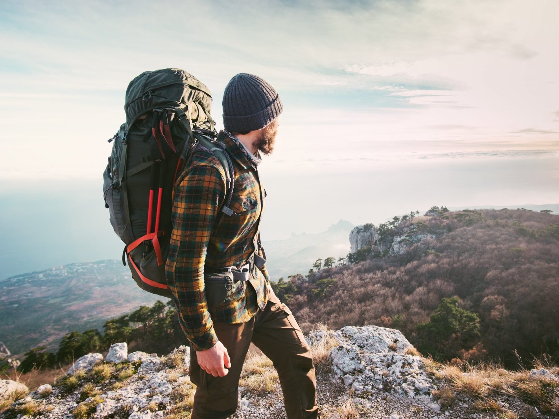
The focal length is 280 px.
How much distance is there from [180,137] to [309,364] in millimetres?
2119

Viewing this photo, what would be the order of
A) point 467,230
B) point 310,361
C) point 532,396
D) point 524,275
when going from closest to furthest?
point 310,361 < point 532,396 < point 524,275 < point 467,230

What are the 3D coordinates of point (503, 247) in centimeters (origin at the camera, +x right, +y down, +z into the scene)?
(1607, 269, 1937)

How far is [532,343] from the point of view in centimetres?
1003

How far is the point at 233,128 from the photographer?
7.02 feet

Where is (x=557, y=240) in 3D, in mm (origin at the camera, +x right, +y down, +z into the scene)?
(19858, 2194, 19120)

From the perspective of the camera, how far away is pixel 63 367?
11386mm

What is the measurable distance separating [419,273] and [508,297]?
6.22 metres

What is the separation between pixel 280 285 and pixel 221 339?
22.6 m

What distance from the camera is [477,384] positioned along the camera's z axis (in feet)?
12.1

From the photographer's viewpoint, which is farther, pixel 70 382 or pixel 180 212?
pixel 70 382

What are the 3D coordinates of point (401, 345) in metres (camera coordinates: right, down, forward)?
(2.43, 2.70, 5.43)

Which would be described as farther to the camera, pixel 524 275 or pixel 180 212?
pixel 524 275

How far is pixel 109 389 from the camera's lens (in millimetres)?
4737

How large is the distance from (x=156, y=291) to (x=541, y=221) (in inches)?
1382

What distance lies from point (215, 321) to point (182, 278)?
56 cm

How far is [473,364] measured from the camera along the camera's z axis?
29.3 ft

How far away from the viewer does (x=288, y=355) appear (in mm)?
2363

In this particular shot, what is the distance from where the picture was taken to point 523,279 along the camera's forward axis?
561 inches

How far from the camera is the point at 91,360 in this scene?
5.46 m

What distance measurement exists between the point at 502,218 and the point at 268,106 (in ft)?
113

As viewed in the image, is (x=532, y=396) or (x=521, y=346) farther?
(x=521, y=346)

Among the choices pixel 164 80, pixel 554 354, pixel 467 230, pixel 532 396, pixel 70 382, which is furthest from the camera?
pixel 467 230
